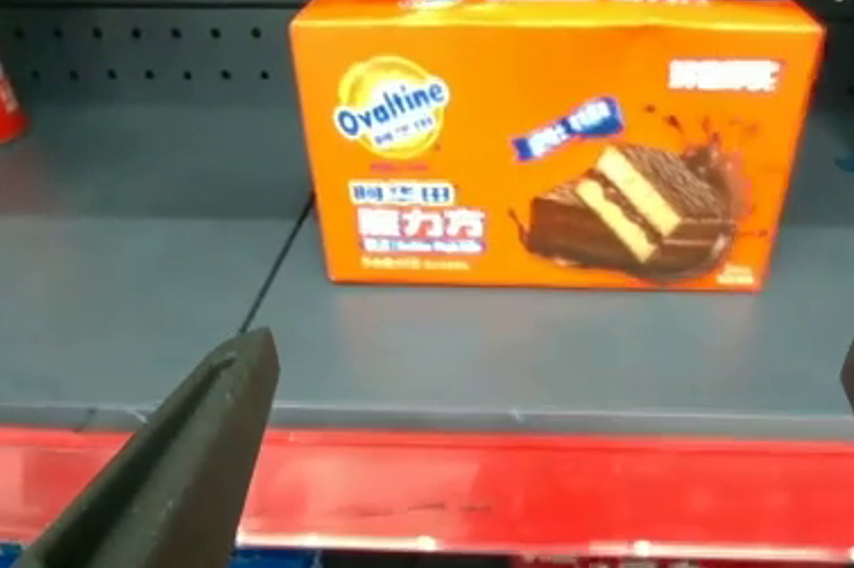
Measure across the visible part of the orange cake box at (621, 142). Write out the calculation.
Real span ≈ 18.6 cm
Edge pixels: (306, 135), (795, 146)
Span in the image = sqrt((795 - 306)^2 + (146 - 135)^2) = 489 px
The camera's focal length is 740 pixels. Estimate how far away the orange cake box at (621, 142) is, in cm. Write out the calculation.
Depth = focal length * real span / span in the image = 740 * 18.6 / 489 = 28.1 cm
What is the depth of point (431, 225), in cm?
29.8
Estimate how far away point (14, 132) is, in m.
0.43
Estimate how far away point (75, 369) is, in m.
0.26
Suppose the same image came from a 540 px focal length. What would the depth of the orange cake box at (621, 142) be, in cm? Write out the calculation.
Depth = focal length * real span / span in the image = 540 * 18.6 / 489 = 20.5 cm
